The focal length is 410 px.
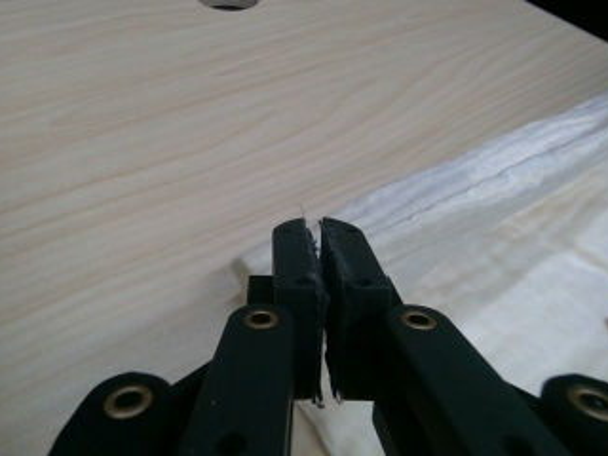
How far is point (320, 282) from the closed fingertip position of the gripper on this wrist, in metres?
0.030

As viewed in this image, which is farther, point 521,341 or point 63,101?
point 63,101

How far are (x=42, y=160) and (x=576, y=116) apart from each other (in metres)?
0.314

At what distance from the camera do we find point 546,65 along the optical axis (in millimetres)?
319

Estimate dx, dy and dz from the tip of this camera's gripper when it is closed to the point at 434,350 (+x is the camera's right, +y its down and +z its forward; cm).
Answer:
(1.8, 1.2, -4.8)

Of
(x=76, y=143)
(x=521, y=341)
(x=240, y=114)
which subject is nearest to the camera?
(x=521, y=341)

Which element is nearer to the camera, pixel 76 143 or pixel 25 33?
pixel 76 143

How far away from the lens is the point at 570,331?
177 millimetres

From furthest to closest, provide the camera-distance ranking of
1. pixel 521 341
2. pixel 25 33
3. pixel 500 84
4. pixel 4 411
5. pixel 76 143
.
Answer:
pixel 500 84 → pixel 25 33 → pixel 76 143 → pixel 521 341 → pixel 4 411

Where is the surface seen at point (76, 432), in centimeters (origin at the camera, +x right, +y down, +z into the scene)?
(-2.9, 2.6, 5.0)

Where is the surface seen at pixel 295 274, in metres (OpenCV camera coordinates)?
(-0.002, 0.009, 0.083)

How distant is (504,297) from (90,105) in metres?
0.230

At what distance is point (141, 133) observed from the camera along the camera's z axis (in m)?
0.213

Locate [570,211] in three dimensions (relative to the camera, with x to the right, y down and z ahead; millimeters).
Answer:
(139, -8, 223)

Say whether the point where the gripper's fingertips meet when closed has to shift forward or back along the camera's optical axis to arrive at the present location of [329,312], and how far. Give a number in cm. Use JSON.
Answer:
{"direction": "back", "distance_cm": 2.5}

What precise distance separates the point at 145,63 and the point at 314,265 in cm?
22.2

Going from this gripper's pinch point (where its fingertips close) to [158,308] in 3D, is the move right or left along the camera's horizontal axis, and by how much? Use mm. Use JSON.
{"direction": "left", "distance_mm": 58}

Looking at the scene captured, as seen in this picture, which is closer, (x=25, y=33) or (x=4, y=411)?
(x=4, y=411)

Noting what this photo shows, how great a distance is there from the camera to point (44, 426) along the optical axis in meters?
0.126

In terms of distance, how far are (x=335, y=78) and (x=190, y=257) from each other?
0.161 m

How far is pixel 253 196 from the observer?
197 mm

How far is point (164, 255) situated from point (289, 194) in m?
0.067

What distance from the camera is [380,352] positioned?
0.075 meters

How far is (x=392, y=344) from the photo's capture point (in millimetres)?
70

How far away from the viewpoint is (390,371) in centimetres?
7.2

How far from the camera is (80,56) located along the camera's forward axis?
24.8 cm

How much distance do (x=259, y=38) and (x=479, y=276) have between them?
0.214 m
